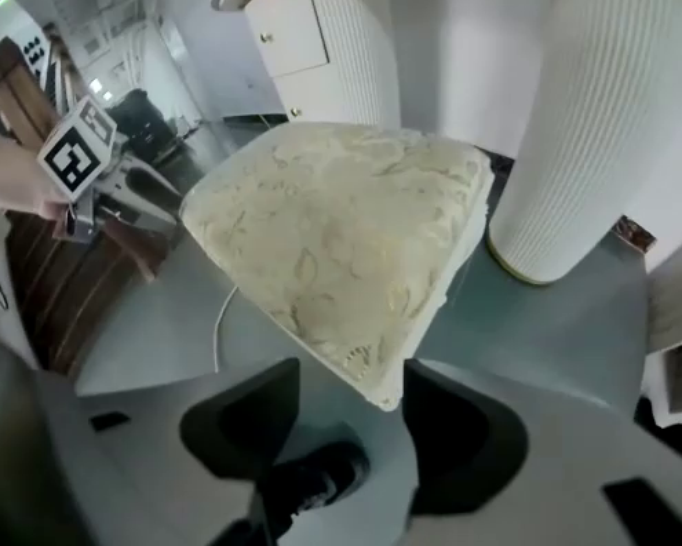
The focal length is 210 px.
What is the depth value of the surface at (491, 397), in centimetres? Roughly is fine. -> 6 cm
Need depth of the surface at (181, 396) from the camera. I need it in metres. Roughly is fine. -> 0.06 m
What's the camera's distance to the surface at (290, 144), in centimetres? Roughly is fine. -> 26 cm
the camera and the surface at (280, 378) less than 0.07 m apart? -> no
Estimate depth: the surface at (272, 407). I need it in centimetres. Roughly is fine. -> 8 cm
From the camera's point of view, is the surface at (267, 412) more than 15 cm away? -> no
